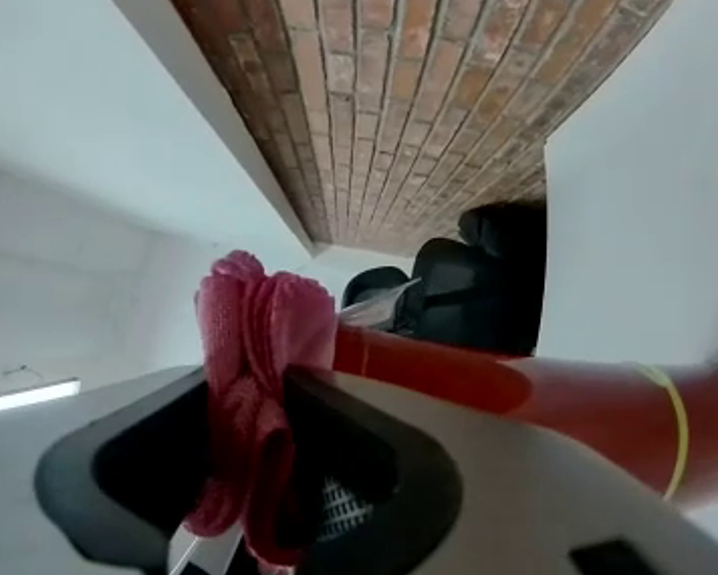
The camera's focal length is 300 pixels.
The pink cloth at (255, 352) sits 0.10 metres from the camera.
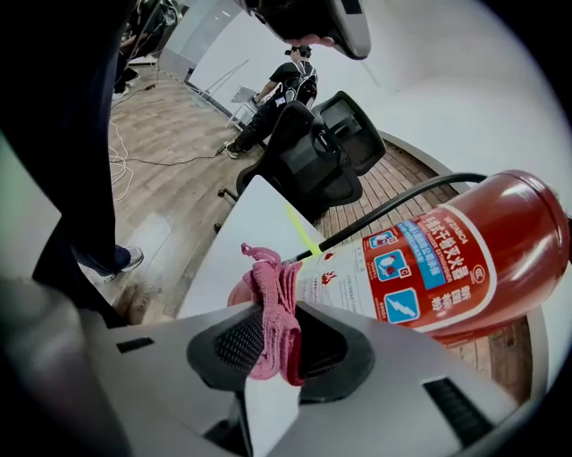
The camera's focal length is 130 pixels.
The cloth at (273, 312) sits 0.09 metres from the camera.
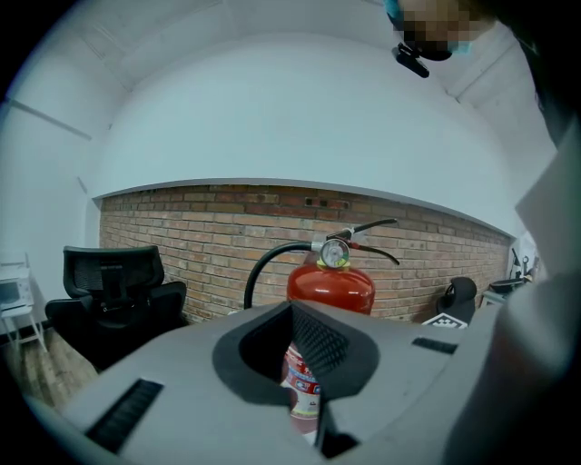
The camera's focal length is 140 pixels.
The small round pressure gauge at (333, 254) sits 0.17 metres from the camera.
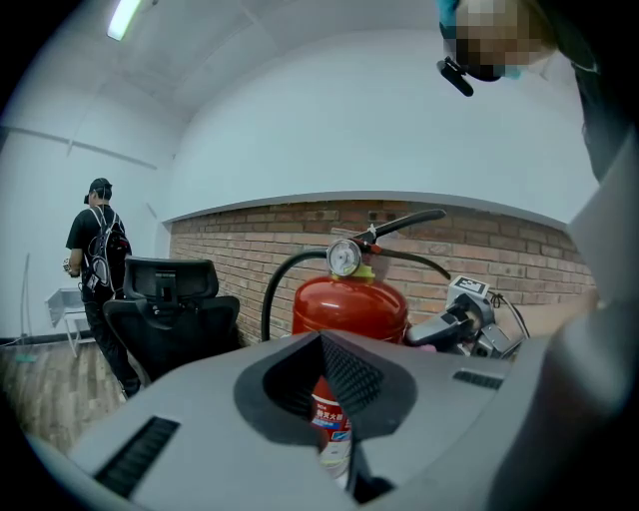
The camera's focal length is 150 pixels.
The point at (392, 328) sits 0.12 metres from the camera.
